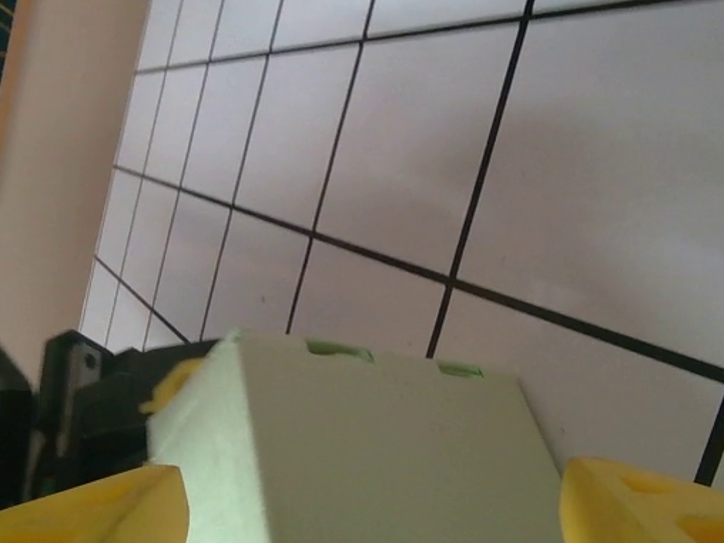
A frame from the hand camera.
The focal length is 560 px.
Question: For this photo, is the box at (374,465) or pixel (130,103) closer to the camera?
Answer: The box at (374,465)

Question: Hey, which is nearer the camera, pixel (542,119) or pixel (412,204)?
Answer: Pixel (542,119)

Question: Please tell me the depth of pixel (322,368) as seen from the camera. (in centimeters)
Answer: 13.6 centimetres

Question: Depth to pixel (0,223), please. (in centimeters)
Answer: 61.2 centimetres

Question: how far apart pixel (130,103) and the box at (374,465)
(in centimeters)
Answer: 56.9 centimetres

Question: Estimate depth: pixel (490,235). (in centimeters)
Answer: 20.4 centimetres

